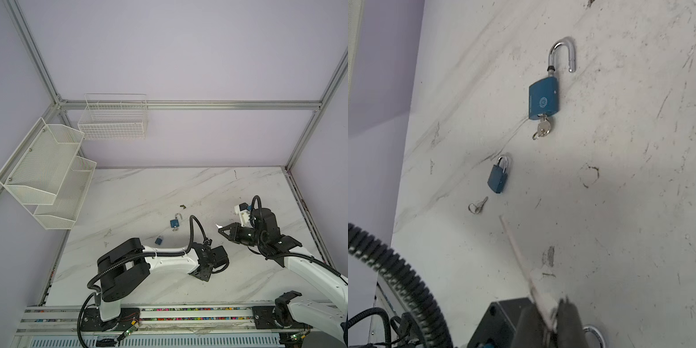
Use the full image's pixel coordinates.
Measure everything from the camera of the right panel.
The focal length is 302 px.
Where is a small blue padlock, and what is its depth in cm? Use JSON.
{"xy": [498, 179], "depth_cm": 36.2}
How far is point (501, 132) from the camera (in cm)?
38.6
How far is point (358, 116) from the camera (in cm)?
66.0
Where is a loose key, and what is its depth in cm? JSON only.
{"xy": [477, 206], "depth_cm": 40.8}
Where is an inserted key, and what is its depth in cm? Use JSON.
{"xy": [541, 130], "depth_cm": 31.5}
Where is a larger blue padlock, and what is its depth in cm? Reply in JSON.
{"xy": [544, 100], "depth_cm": 30.9}
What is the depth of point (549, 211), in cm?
30.2
